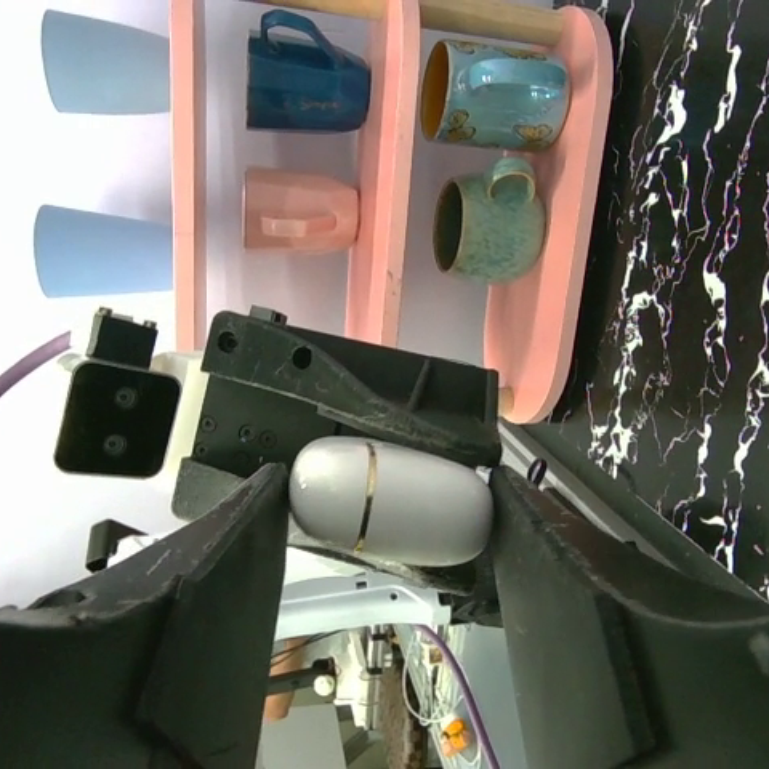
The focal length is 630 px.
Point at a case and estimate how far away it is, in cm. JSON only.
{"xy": [388, 500], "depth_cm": 12.5}
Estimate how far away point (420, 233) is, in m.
0.711
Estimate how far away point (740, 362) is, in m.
0.400
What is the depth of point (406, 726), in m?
1.576
